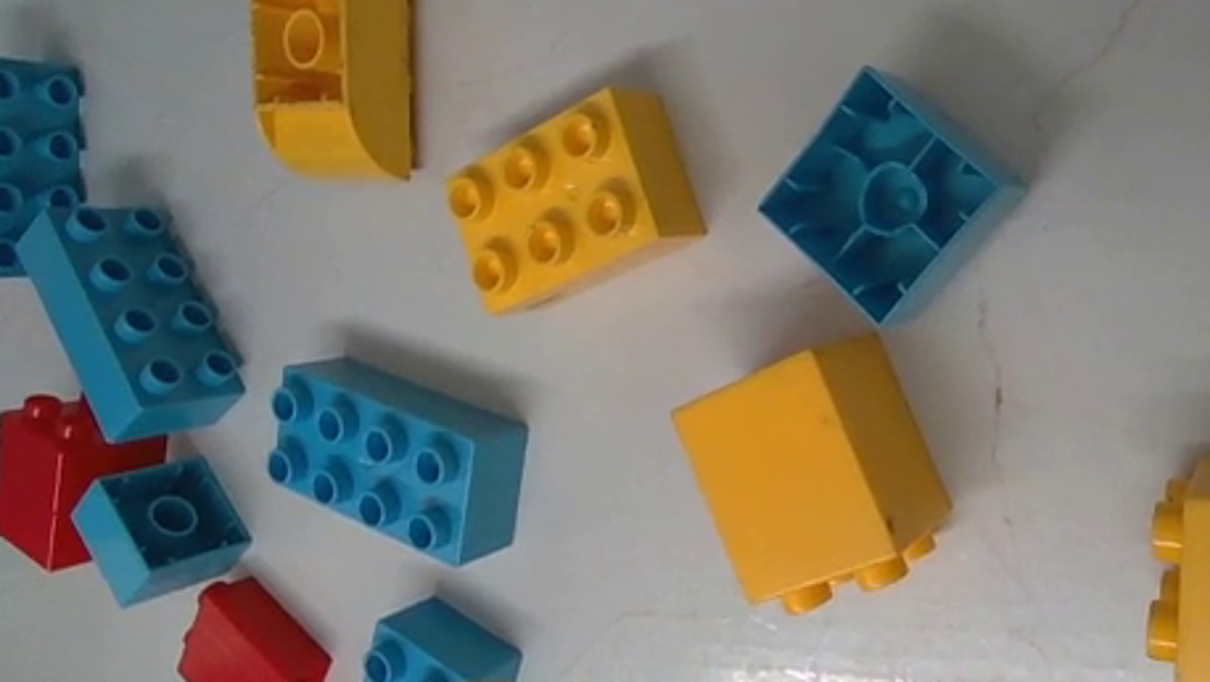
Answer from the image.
Prompt: Once the picture is rotated 180 degrees, which would have the larger top-origin y pixel value, the blue square brick at [3, 114] or the yellow lego at [807, 453]?
a: the blue square brick b: the yellow lego
Response: a: the blue square brick

Prompt: If the gripper is at the image centre, which way, right or left, must it move in the image to get away from the blue square brick at [3, 114]?
a: left b: right
Response: b: right

Prompt: To get rid of the yellow lego at [807, 453] with a single half-width crop, which side should I cut away, left or right?
a: right b: left
Response: a: right

Prompt: In the horizontal range covered by the blue square brick at [3, 114] and the blue lego at [891, 196], is the blue lego at [891, 196] at the right or left end?
a: right b: left
Response: a: right

Prompt: Sorting items by how far they are from the camera, closest first, does the blue square brick at [3, 114] come after the blue lego at [891, 196]?
a: no b: yes
Response: b: yes

Prompt: Would the blue lego at [891, 196] need a longer hook than the blue square brick at [3, 114] to pull it in to the camera?
a: no b: yes
Response: a: no

